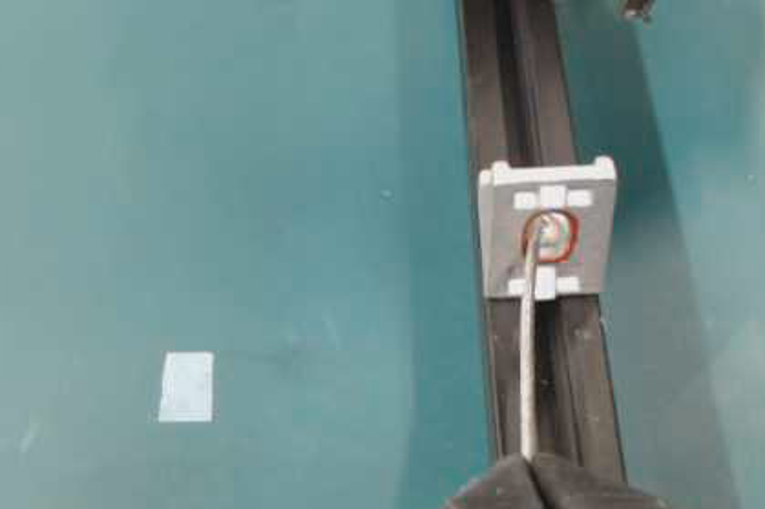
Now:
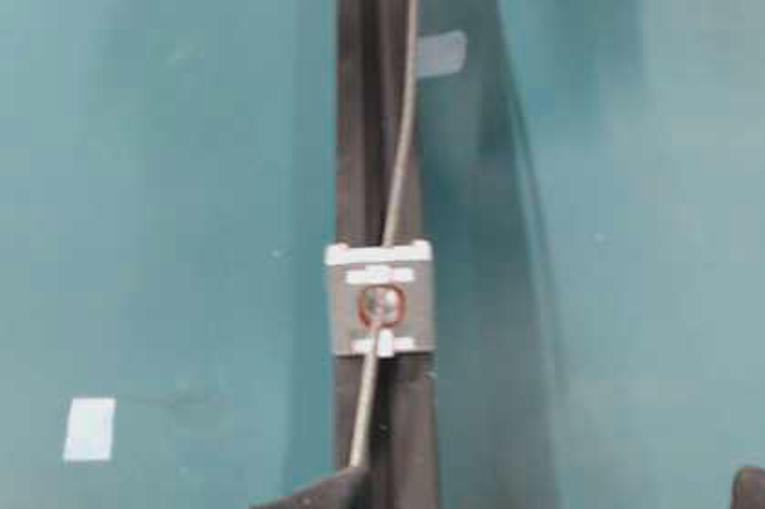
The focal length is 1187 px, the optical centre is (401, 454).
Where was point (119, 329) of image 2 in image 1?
[213, 276]
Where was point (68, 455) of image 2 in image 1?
[164, 417]
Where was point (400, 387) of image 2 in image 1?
[565, 336]
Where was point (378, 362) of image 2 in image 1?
[535, 306]
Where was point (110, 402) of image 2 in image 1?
[209, 356]
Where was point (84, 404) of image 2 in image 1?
[180, 358]
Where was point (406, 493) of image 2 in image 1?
[585, 459]
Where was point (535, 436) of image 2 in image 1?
[697, 395]
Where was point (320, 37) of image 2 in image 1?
out of view
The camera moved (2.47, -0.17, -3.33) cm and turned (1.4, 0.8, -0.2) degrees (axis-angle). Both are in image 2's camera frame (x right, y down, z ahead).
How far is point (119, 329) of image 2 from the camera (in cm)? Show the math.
Same point in image 1: (213, 276)
Lens distortion: small
Without the rotation = (213, 276) rotated by (-1.4, -0.8, 0.2) degrees = (197, 304)
Parallax in x = 197 - 119 = 78 px
Pixels from centre = 197 - 401 = -204 px
Depth = (focal length * move right - pixels from centre * move ahead) / parallax = (1187 * 2.47 - (-204) * (-3.33)) / 78 = (2931.89 - 679.32) / 78 = 2252.57 / 78 = 28.9 cm
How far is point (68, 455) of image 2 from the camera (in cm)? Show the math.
Same point in image 1: (164, 417)
Lens distortion: small
Without the rotation = (164, 417) rotated by (-1.4, -0.8, 0.2) degrees = (147, 445)
Parallax in x = 147 - 68 = 79 px
Pixels from centre = 147 - 401 = -254 px
Depth = (focal length * move right - pixels from centre * move ahead) / parallax = (1187 * 2.47 - (-254) * (-3.33)) / 79 = (2931.89 - 845.82) / 79 = 2086.07 / 79 = 26.4 cm
